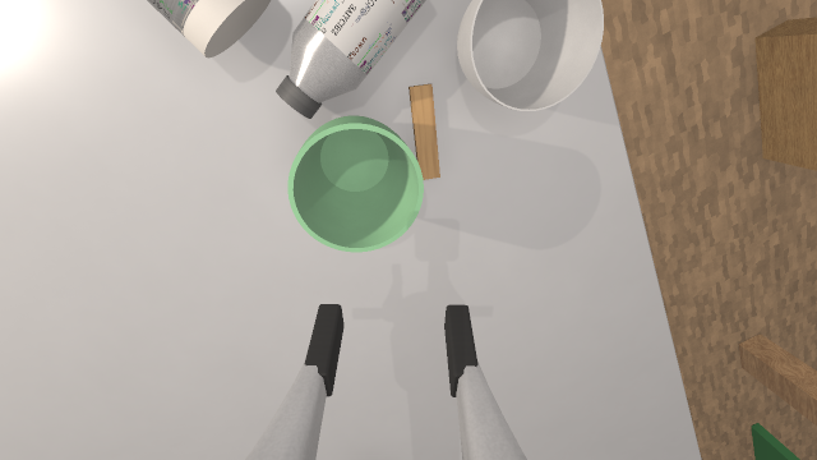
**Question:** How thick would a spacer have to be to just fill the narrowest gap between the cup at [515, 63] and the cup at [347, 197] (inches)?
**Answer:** 2.5 inches

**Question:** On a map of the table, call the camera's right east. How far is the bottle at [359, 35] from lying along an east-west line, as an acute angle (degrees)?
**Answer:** 48 degrees

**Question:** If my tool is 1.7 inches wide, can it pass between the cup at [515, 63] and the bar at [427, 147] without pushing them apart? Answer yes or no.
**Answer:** No

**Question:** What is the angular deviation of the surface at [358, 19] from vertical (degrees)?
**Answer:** 87 degrees

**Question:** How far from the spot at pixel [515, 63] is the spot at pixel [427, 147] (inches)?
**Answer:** 3.8 inches

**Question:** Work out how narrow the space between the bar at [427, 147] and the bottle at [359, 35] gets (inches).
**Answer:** 1.4 inches

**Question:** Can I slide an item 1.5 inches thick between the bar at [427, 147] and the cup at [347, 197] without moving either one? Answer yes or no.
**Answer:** No

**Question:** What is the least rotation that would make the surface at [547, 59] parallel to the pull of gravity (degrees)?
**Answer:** 15 degrees

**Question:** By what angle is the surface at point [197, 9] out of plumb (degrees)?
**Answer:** 73 degrees

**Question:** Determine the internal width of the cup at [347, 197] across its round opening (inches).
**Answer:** 3.1 inches

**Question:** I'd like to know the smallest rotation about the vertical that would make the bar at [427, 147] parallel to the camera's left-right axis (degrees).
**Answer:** 83 degrees

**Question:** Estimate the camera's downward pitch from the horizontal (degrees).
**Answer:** 65 degrees

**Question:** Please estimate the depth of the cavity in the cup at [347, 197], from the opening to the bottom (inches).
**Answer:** 3.5 inches

